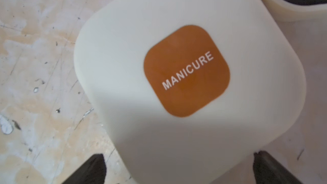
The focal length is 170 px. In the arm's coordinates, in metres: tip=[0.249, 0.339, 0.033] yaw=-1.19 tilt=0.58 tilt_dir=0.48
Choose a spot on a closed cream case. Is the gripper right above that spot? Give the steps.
Closed cream case: at (190, 71)
Going straight down, the gripper lands at: (179, 154)
Gap right in the picture ≈ 0.007 m
Gap up in the picture ≈ 0.050 m
Picture right, in the arm's axes = (cos(yaw), sin(yaw)) = (cos(-1.19), sin(-1.19)) = (0.372, -0.928)
Picture up, in the arm's axes = (-sin(yaw), cos(yaw)) = (0.928, 0.372)
Move = gap right × picture right + gap up × picture up = 0.007 × (0.372, -0.928) + 0.050 × (0.928, 0.372) = (0.049, 0.012) m
Goal = tip + move = (0.249, 0.339) + (0.049, 0.012) = (0.298, 0.351) m
Length of the move = √(0.049² + 0.012²) = 0.050 m
Lined up (within 0.02 m)? 0.050 ≥ 0.02, so no
